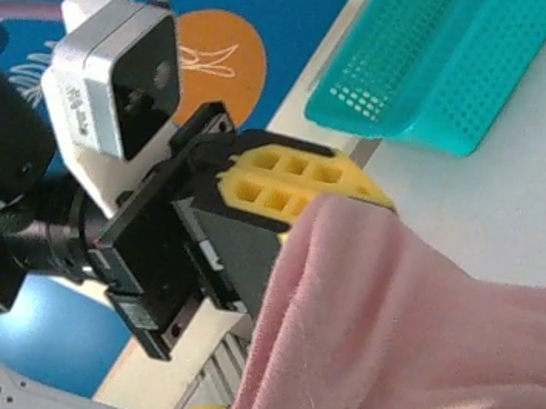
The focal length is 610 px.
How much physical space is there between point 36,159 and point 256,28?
1.915 feet

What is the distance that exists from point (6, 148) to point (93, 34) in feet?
0.276

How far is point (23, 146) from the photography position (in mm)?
255

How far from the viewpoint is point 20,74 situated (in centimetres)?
71.0

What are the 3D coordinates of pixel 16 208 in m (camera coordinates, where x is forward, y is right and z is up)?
(0.266, -0.117, -0.002)

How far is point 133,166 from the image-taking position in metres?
0.245

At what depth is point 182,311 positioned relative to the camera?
0.794 feet

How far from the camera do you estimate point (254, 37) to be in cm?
80.1

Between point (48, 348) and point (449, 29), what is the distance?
27.45 inches

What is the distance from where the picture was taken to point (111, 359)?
852 millimetres

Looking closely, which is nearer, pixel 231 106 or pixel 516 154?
pixel 516 154

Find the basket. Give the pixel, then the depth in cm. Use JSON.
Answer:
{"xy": [463, 5], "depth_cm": 82.9}

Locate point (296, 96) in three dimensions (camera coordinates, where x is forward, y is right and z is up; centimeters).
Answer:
(84.1, 3.0, 14.9)

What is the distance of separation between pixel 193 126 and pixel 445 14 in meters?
0.672

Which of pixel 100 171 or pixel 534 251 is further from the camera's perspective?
pixel 534 251

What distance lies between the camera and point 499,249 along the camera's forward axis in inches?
22.40

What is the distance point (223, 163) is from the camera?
0.744 ft

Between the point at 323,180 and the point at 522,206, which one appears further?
the point at 522,206

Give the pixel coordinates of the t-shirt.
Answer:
(479,359)
